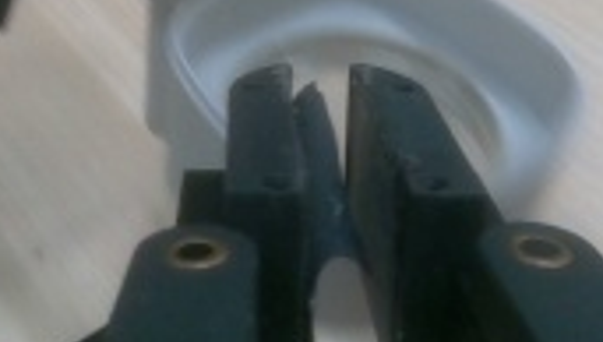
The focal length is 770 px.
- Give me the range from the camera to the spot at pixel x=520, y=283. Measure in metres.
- 0.067 metres
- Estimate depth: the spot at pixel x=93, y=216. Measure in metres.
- 0.246 metres
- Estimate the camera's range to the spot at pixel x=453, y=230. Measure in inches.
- 3.0 inches
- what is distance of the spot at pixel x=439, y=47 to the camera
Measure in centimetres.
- 18.0 centimetres
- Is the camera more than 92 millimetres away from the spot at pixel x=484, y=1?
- yes
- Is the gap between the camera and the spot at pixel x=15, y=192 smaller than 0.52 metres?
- yes
